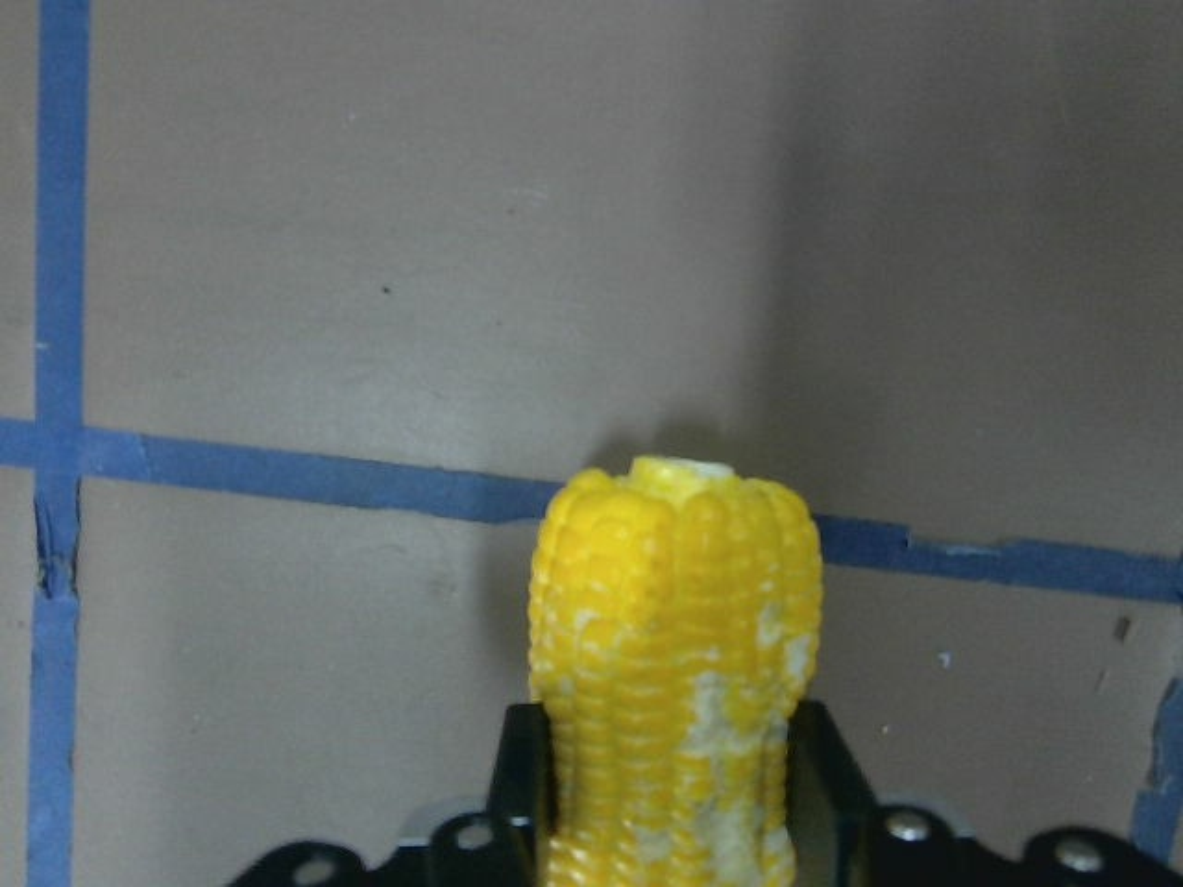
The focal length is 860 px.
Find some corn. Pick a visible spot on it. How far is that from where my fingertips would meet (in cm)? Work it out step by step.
Where the fingertips would meet: pixel (663, 754), depth ≈ 16.0 cm
Corn: pixel (675, 586), depth ≈ 13.0 cm
Ahead = object depth − fingertip depth = 13.0 − 16.0 = -3.0 cm
Right of the fingertips ≈ 0.0 cm
Down from the fingertips ≈ -3.6 cm
Total distance = √(ahead² + right² + down²) = √((-3.0)² + 0.0² + (-3.6)²) = 4.7 cm
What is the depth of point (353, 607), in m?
0.180
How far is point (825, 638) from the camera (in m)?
0.179
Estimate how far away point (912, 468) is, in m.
0.174
